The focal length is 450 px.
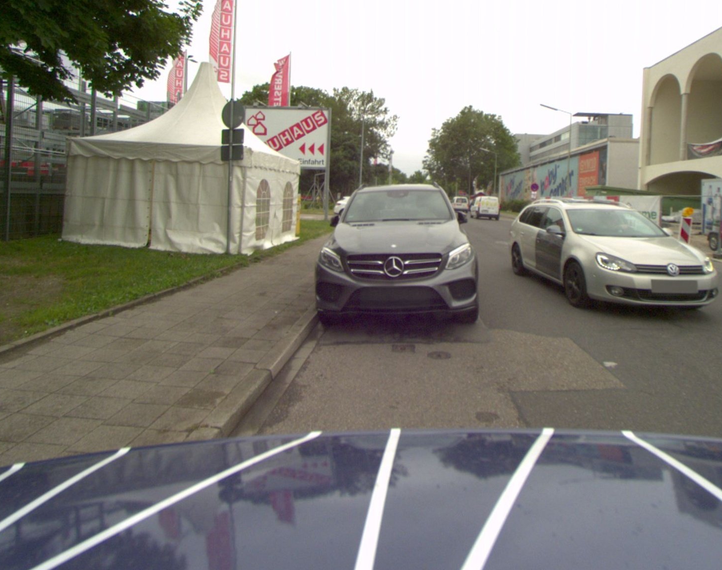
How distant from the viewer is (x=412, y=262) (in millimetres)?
4813

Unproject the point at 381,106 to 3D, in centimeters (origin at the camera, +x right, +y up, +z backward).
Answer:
(317, 2759, -6656)

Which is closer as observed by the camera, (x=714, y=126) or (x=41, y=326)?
(x=41, y=326)

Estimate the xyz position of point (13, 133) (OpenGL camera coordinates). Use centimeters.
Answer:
(-768, 340, -1023)

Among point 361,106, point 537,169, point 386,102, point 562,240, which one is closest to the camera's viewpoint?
point 562,240

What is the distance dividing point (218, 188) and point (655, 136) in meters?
33.0

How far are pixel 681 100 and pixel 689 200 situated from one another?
9105mm

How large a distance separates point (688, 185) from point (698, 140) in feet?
11.2

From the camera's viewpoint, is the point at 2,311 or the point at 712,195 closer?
the point at 2,311

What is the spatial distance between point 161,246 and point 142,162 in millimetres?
1844

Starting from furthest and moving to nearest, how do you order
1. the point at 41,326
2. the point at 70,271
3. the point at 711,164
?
the point at 711,164
the point at 70,271
the point at 41,326

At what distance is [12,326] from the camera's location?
5.45 metres

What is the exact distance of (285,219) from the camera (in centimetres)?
1380

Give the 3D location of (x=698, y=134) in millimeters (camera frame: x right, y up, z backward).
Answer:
(24622, 10745, -29661)

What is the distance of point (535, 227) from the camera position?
7888 mm

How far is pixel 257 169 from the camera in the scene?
10059mm

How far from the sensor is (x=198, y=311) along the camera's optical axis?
6.39m

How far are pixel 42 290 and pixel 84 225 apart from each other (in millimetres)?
3762

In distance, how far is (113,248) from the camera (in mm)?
10178

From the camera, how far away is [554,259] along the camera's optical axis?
6643mm

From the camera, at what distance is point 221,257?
982cm

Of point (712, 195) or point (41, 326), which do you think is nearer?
point (41, 326)

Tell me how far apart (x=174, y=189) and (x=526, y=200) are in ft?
178
